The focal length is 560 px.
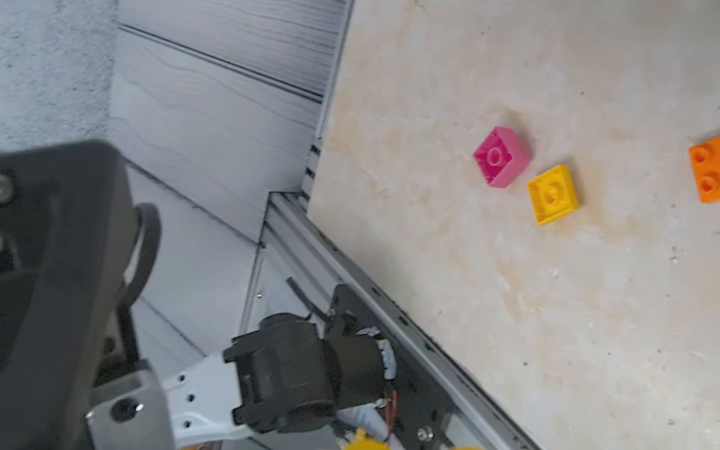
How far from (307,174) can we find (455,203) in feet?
0.964

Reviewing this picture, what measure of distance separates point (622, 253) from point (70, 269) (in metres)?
0.333

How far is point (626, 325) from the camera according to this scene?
0.347m

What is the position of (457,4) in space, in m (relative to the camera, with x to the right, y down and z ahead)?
(0.088, -0.183, 0.481)

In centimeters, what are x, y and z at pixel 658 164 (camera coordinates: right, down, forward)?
(18.7, -3.5, 32.9)

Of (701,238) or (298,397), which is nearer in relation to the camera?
(701,238)

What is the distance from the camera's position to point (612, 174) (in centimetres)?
35.5

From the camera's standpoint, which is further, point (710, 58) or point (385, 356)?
point (385, 356)

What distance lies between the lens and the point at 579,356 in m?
0.377

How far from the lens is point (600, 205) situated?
363mm

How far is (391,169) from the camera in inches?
22.04

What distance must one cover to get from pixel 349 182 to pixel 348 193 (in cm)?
1.2

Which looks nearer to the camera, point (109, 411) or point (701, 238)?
point (109, 411)

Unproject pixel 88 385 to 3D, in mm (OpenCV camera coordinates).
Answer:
(-40, 22, 88)

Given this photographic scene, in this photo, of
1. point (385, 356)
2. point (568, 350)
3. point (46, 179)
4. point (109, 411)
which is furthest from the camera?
point (385, 356)

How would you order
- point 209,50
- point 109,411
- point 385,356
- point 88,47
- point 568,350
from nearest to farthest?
point 109,411 → point 568,350 → point 385,356 → point 88,47 → point 209,50

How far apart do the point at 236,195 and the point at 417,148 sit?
281mm

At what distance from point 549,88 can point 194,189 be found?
444 mm

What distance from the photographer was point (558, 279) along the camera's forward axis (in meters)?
0.392

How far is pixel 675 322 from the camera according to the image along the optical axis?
1.054 ft

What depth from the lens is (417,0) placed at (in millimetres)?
525

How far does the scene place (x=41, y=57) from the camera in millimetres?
558

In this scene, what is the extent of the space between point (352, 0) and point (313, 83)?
0.351ft
